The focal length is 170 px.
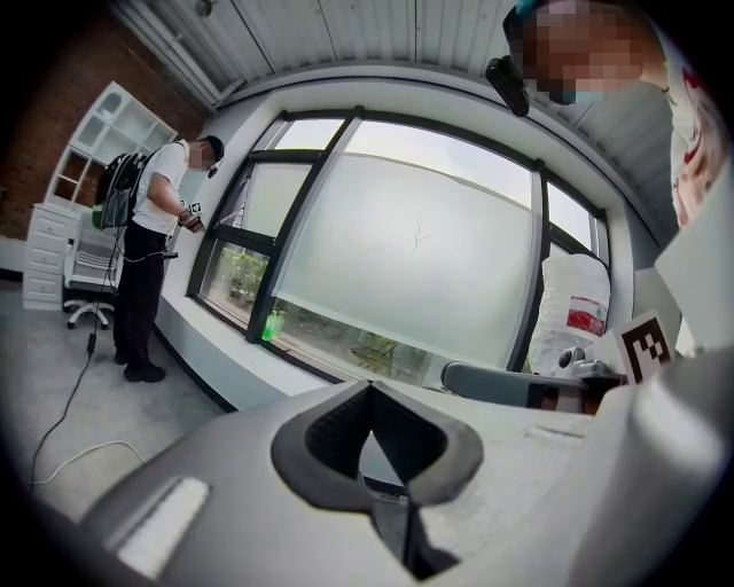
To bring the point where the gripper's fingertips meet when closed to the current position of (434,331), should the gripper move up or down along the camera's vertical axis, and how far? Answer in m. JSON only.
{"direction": "down", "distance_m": 0.168}

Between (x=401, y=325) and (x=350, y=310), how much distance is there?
32.7 cm

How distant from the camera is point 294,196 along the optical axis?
1.21 m

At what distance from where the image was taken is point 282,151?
1160mm

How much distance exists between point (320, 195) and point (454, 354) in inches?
55.67

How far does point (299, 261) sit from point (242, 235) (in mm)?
590

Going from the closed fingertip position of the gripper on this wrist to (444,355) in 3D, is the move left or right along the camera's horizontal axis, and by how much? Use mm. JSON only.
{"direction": "right", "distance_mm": 455}

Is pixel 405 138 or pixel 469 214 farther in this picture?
pixel 405 138

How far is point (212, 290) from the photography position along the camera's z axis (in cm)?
129.6

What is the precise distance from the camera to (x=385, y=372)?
106.6cm

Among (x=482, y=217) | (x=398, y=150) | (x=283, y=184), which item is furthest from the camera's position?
(x=283, y=184)

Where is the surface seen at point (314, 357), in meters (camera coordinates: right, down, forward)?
(-0.355, 0.417, 1.096)

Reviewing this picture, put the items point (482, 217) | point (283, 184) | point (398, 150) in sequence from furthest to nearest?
point (283, 184) → point (398, 150) → point (482, 217)

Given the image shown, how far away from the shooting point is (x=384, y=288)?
1041 mm

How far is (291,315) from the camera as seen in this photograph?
45.29 inches

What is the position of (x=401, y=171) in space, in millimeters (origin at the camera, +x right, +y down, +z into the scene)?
(241, -879, 1068)

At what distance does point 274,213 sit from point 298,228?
1.219ft

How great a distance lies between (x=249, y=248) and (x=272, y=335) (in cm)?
68.8

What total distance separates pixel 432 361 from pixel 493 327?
44.3 centimetres

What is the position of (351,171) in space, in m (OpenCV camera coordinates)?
(-0.121, -0.917, 1.124)

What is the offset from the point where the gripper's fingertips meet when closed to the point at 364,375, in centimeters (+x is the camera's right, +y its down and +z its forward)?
(-3.3, 47.5, 96.4)

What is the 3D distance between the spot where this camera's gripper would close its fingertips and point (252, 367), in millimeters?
970

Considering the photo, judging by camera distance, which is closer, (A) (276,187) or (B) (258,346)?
(B) (258,346)

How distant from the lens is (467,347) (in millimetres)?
953

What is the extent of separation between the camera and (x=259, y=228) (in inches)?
49.61

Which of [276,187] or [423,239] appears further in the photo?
[276,187]

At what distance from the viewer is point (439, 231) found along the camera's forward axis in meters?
1.01
